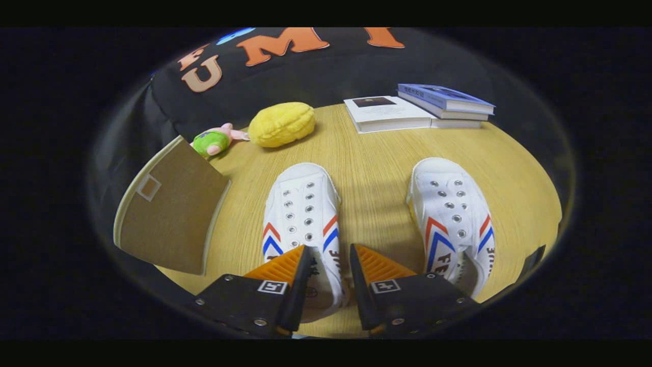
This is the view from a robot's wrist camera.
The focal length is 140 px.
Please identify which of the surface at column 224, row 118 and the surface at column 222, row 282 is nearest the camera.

surface at column 222, row 282

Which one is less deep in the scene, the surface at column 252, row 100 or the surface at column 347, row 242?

surface at column 347, row 242

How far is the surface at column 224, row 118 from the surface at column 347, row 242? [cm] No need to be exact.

69

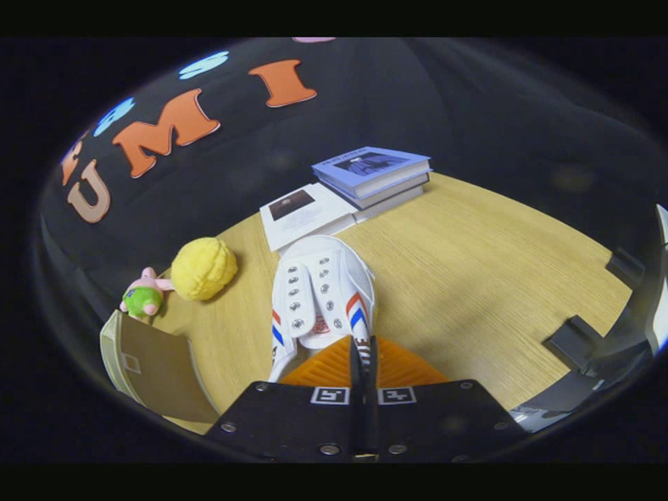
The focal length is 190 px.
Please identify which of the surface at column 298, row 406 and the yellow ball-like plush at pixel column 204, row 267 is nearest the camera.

surface at column 298, row 406

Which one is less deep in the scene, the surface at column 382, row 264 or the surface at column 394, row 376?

surface at column 394, row 376

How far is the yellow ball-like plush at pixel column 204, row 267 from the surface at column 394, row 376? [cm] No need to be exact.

31

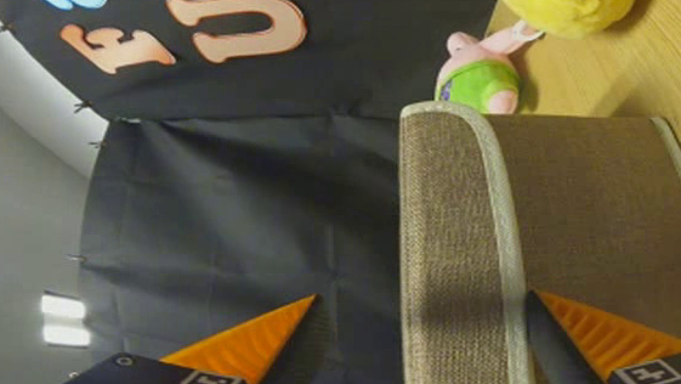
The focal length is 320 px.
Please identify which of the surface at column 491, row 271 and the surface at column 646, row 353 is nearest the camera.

surface at column 646, row 353

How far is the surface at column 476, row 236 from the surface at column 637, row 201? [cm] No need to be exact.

9

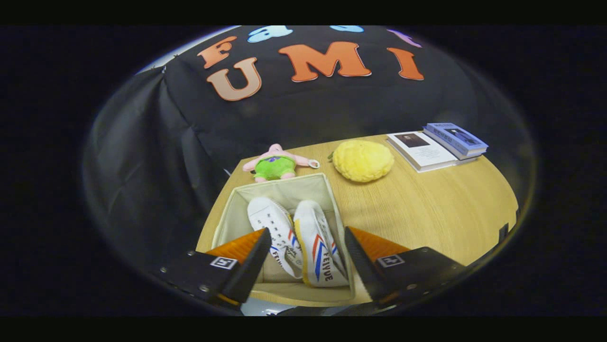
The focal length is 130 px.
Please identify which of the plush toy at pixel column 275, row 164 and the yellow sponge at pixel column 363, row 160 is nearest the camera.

yellow sponge

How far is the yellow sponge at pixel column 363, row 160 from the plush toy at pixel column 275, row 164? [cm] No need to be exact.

23

